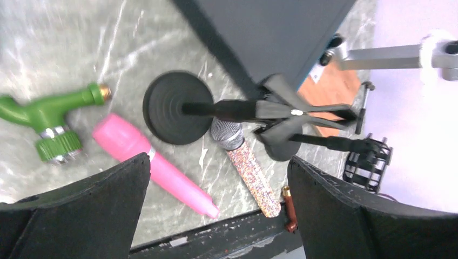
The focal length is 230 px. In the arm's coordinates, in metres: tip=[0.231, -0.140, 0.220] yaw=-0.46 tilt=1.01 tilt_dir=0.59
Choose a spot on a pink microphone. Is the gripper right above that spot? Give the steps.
Pink microphone: at (121, 140)
Going straight down, the gripper lands at: (138, 138)
Error right in the picture ≈ -0.020 m
Error up in the picture ≈ -0.001 m
Picture right, in the arm's axes = (cos(yaw), sin(yaw)) = (cos(-0.46), sin(-0.46)) = (0.896, -0.444)
Picture up, in the arm's axes = (-sin(yaw), cos(yaw)) = (0.444, 0.896)
Move = error right × picture right + error up × picture up = -0.020 × (0.896, -0.444) + (-0.001) × (0.444, 0.896) = (-0.018, 0.008) m
Target = tip + move = (0.231, -0.140) + (-0.018, 0.008) = (0.213, -0.132) m
Distance to move = √((-0.018)² + 0.008²) = 0.01970 m
Lined up (within 0.02 m)? 0.01970 < 0.02, so yes
